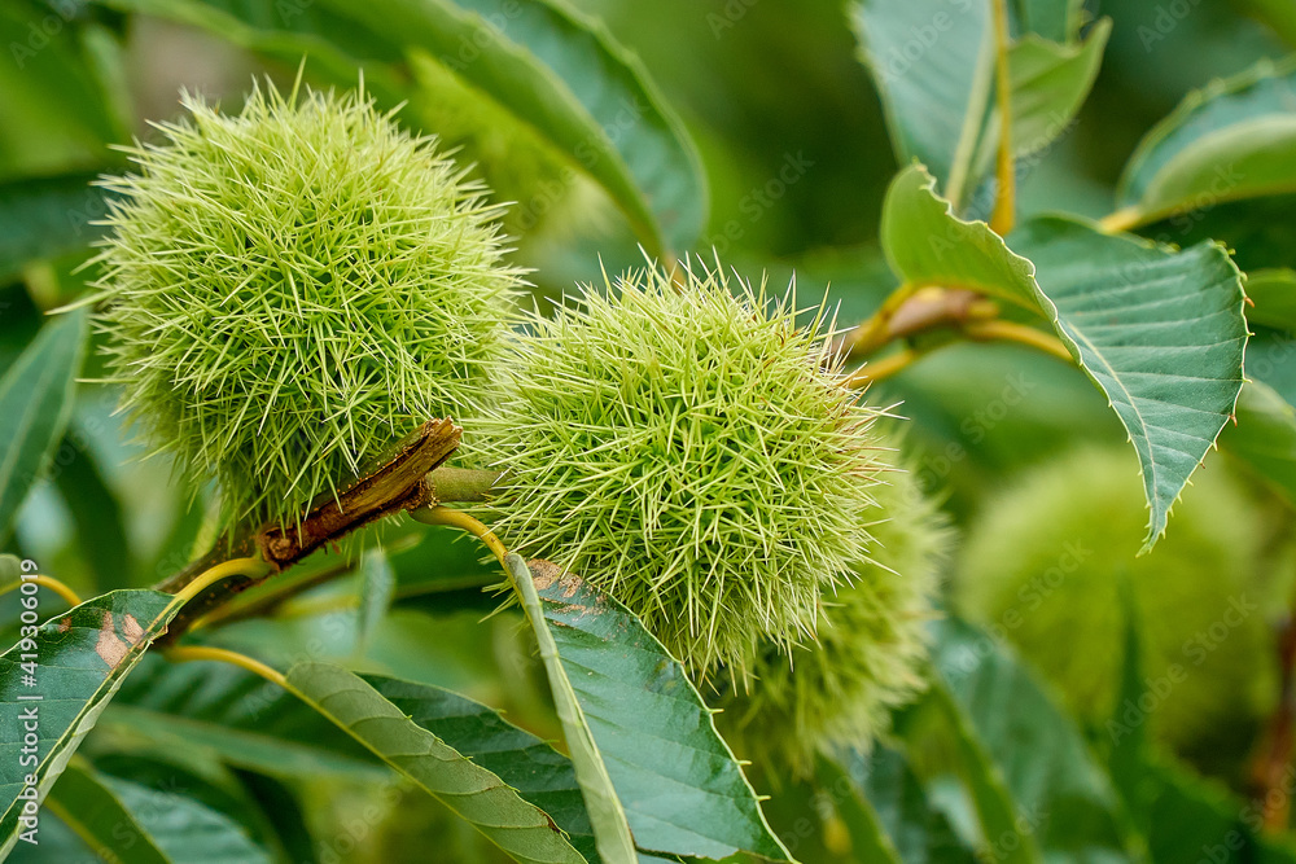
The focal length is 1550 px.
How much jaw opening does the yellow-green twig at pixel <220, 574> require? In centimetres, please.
0.2 centimetres
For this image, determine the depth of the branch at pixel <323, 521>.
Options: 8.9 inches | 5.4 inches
8.9 inches
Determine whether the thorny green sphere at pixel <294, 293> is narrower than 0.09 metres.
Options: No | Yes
Yes
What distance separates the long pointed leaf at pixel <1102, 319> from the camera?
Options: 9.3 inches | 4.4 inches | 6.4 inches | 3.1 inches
9.3 inches
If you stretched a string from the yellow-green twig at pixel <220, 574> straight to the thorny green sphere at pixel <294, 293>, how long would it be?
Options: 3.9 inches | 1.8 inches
1.8 inches
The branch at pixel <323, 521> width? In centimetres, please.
0.6 centimetres
